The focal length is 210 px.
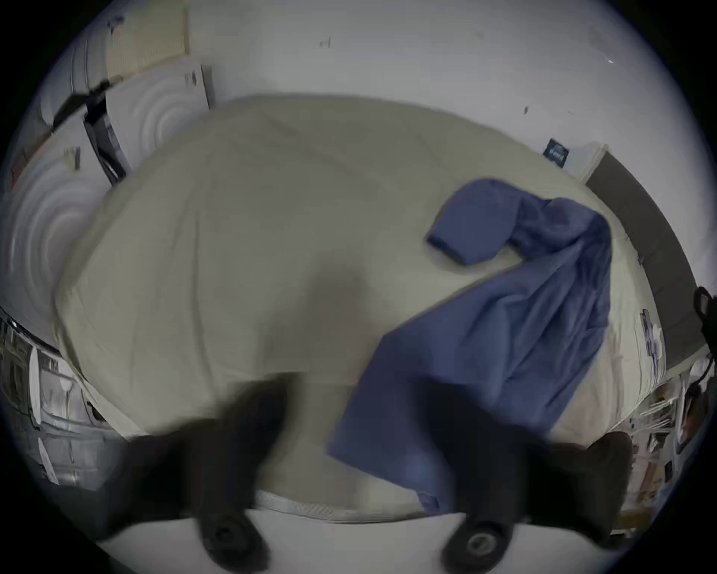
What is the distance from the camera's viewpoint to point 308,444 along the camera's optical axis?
0.117 meters

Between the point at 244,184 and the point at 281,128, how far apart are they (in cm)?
23.0

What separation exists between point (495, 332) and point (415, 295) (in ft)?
0.264

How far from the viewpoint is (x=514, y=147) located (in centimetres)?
56.6

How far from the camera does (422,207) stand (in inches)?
9.40

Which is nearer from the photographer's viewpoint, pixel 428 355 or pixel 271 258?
pixel 428 355

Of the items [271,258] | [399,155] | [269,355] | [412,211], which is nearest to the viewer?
[269,355]

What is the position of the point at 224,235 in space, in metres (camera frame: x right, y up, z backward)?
(-0.144, 0.056, -0.195)

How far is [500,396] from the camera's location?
144 millimetres

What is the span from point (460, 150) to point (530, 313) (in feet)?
1.319

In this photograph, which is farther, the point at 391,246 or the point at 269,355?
the point at 391,246

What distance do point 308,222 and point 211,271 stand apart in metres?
0.111

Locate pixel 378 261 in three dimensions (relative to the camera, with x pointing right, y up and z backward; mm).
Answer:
(18, 24, -193)

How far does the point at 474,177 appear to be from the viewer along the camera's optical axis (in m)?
0.308

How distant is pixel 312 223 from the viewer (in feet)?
0.689

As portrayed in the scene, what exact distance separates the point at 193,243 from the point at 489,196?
0.364m

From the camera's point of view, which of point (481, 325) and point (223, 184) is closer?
point (481, 325)

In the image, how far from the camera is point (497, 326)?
6.31 inches

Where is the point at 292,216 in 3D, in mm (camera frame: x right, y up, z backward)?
(-71, 77, -213)

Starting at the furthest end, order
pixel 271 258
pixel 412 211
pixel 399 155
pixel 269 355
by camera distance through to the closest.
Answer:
pixel 399 155 → pixel 412 211 → pixel 271 258 → pixel 269 355

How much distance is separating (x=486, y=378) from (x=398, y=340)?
8.4 centimetres

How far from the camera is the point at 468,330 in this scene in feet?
0.551

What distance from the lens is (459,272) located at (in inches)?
7.75
